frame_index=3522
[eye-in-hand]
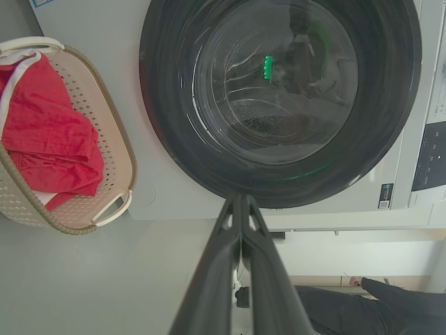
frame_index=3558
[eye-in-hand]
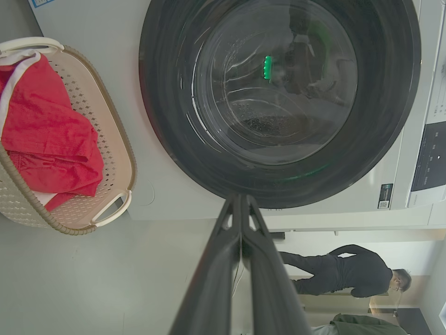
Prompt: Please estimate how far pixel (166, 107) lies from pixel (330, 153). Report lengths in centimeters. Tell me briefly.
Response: Roughly 31.3 centimetres.

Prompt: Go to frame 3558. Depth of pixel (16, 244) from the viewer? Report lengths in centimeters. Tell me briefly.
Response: About 39.5 centimetres from the camera.

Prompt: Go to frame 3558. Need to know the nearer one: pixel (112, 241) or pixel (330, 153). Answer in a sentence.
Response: Pixel (330, 153) is closer to the camera.

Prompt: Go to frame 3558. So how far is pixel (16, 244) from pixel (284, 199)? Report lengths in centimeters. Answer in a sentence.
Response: That's roughly 47.5 centimetres.

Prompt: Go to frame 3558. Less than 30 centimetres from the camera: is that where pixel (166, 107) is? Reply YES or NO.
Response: NO.

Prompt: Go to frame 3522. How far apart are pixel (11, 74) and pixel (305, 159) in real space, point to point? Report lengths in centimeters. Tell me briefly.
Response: 46.8 centimetres or so.

